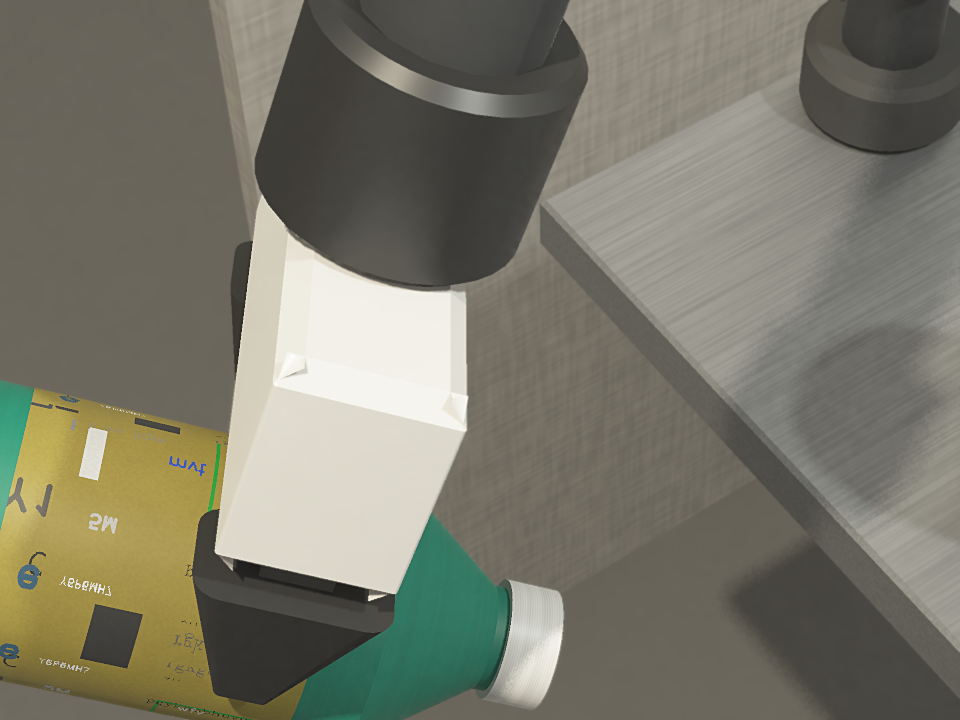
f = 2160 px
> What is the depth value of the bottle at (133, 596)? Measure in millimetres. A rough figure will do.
480 mm
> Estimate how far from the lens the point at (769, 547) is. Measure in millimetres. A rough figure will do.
1726 mm
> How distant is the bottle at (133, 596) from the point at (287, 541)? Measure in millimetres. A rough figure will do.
68 mm
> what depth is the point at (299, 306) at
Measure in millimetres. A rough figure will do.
418 mm
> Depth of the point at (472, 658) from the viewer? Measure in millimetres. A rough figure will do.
515 mm
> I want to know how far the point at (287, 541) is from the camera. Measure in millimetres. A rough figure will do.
428 mm
